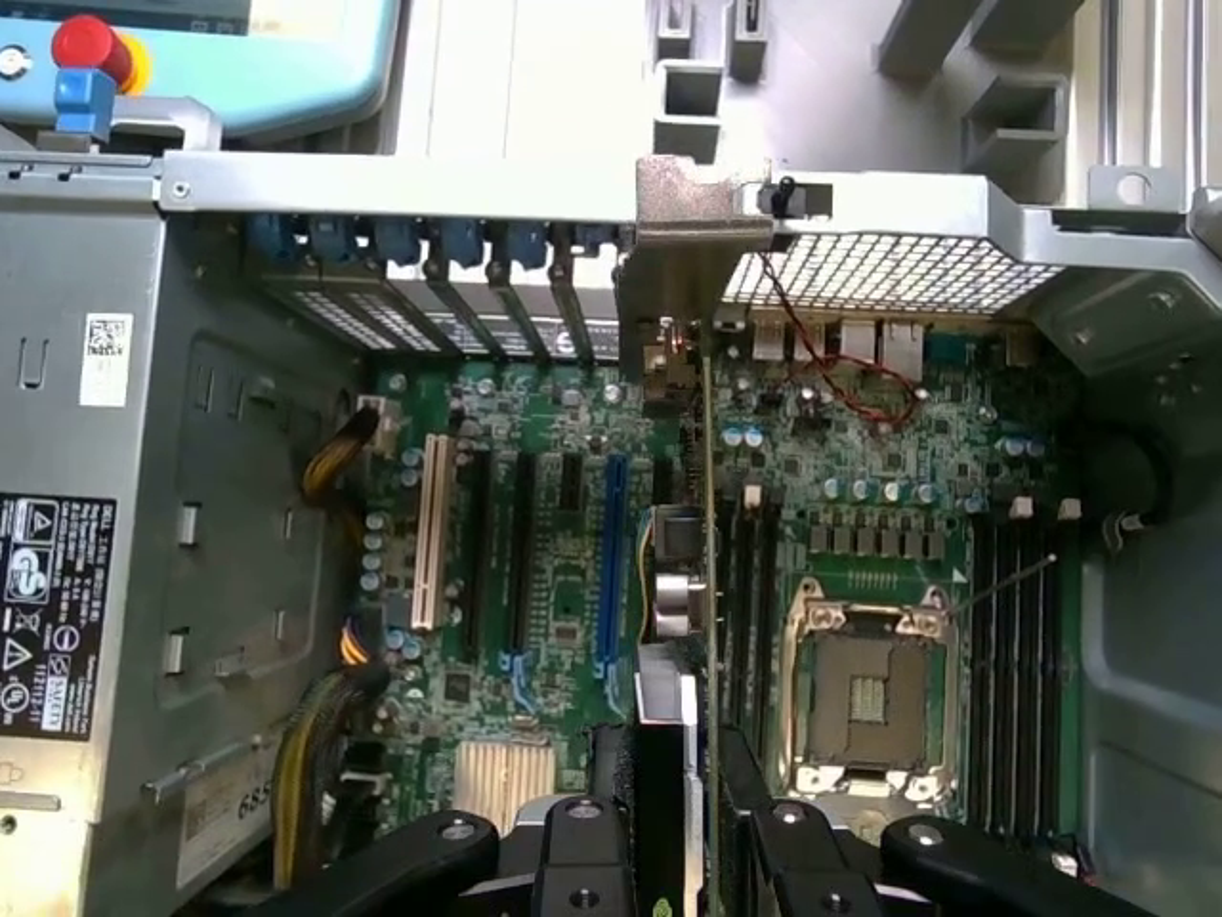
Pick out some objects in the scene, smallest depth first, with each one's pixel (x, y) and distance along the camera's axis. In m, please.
green motherboard: [970, 501]; 0.328 m
red emergency stop button: [83, 41]; 0.334 m

